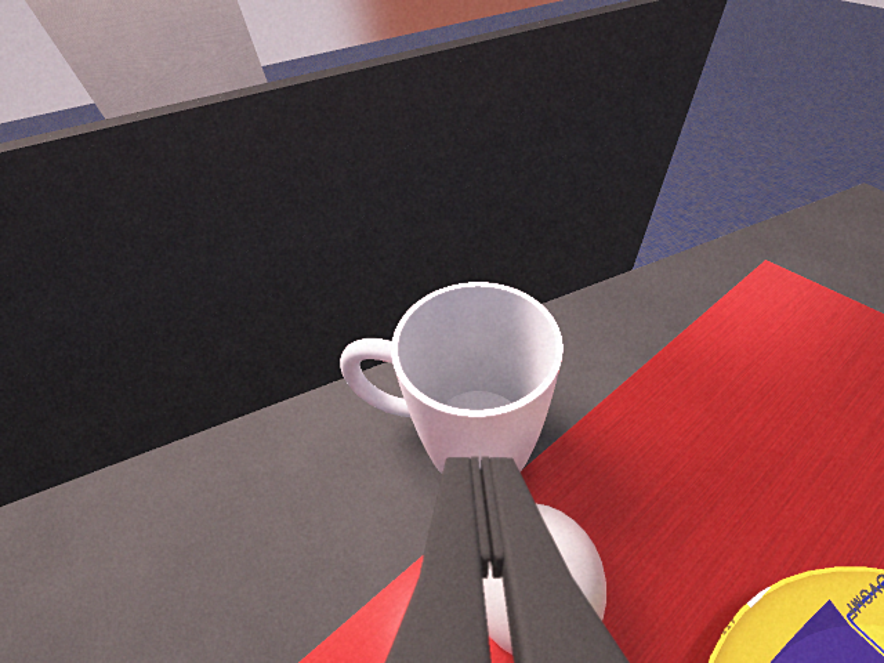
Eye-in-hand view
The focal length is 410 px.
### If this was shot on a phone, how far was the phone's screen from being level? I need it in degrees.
41°

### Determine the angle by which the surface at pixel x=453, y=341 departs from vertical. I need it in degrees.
3°

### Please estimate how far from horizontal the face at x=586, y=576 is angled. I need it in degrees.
38°

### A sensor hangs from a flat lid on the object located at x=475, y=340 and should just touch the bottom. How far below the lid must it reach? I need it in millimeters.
87 millimetres

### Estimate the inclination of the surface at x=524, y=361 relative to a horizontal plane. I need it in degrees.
87°

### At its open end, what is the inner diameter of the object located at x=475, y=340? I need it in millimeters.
67 millimetres

